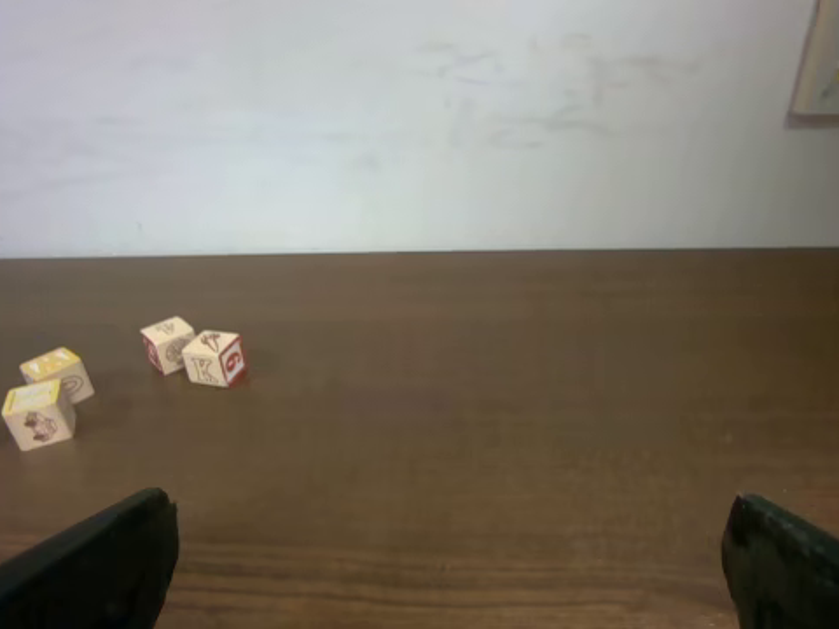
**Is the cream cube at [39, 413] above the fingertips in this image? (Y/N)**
Y

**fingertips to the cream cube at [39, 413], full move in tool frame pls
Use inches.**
10.2 in to the left, 5.3 in down, 8.8 in forward

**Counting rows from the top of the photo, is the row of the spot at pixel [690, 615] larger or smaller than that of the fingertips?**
larger

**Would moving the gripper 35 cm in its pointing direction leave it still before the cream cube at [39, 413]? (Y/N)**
N

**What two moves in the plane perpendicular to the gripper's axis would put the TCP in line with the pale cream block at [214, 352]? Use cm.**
17.0 cm to the left, 12.4 cm down

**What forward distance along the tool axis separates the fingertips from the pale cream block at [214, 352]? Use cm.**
28.6 cm

